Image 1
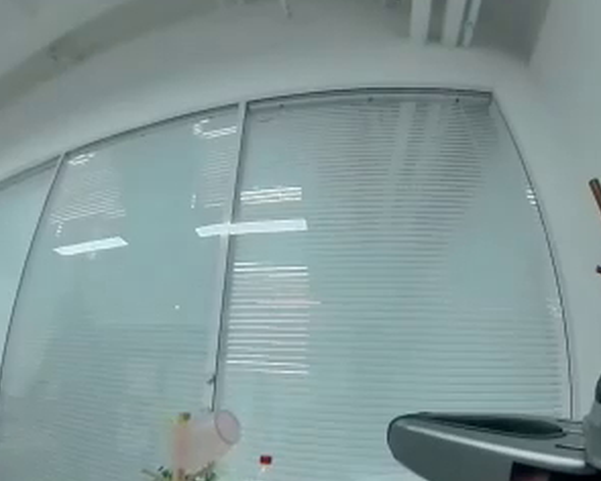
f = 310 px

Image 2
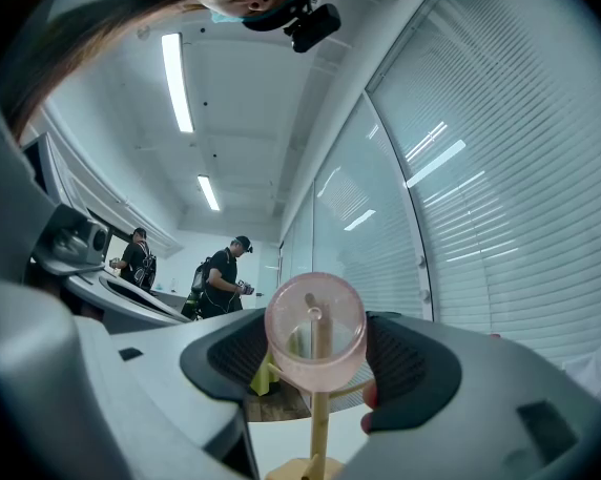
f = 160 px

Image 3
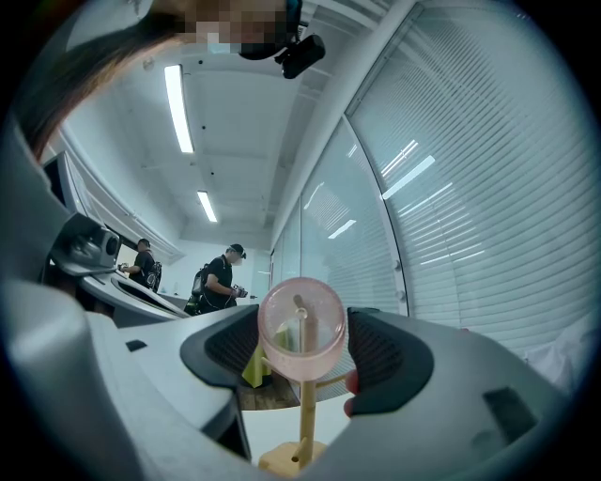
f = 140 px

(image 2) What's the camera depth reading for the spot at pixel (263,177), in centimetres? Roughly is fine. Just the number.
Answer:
302
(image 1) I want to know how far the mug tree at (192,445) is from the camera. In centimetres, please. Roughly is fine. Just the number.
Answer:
35
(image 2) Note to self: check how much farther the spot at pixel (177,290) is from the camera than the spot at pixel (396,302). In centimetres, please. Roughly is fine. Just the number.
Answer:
274
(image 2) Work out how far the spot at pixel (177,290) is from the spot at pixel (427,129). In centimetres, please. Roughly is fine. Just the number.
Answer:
467
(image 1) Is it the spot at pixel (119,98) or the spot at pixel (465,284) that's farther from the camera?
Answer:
spot at pixel (119,98)
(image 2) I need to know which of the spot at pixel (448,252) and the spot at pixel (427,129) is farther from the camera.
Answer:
spot at pixel (427,129)
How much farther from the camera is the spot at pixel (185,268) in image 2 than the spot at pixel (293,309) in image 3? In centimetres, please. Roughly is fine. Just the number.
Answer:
333
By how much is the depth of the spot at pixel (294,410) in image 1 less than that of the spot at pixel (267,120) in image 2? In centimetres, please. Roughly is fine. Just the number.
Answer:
115
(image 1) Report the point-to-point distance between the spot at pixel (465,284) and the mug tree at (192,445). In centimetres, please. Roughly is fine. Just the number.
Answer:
86
